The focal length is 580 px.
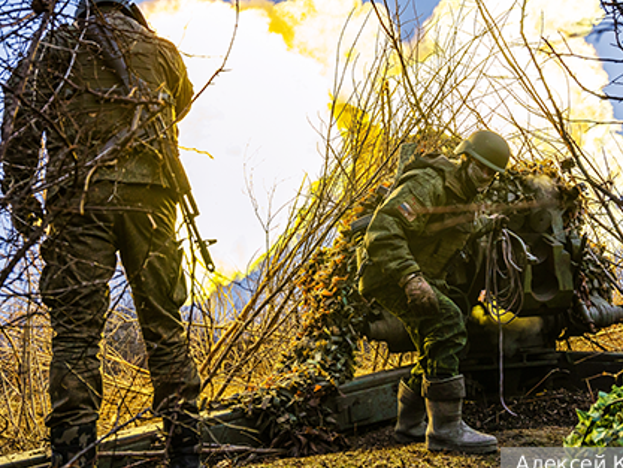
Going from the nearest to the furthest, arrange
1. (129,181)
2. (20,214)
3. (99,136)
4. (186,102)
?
1. (20,214)
2. (99,136)
3. (129,181)
4. (186,102)

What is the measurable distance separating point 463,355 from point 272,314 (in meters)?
1.69

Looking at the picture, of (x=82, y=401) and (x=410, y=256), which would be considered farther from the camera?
(x=410, y=256)

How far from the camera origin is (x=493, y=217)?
13.6 feet

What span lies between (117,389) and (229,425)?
136 cm

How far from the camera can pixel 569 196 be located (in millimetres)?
4855

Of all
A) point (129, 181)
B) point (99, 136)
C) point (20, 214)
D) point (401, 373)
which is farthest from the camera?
point (401, 373)

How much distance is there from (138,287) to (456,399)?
200 centimetres

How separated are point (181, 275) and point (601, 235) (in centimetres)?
427

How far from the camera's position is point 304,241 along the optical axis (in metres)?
5.28

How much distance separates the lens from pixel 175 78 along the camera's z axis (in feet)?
10.7

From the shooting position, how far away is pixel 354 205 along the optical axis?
5.01m

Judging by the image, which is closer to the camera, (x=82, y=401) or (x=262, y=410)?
(x=82, y=401)

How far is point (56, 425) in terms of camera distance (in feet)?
8.55

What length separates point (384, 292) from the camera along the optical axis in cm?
384

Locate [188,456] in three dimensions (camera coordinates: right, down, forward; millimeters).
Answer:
(-571, 1048, 2803)

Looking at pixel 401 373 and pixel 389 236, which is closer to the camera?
pixel 389 236

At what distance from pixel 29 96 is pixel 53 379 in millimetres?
1326

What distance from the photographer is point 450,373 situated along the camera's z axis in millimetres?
3594

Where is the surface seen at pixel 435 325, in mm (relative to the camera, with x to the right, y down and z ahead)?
(794, 583, 3659)

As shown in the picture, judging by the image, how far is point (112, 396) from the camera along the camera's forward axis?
4520mm

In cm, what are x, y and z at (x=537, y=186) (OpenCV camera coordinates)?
(199, -42, 496)

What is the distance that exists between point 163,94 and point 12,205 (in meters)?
1.15
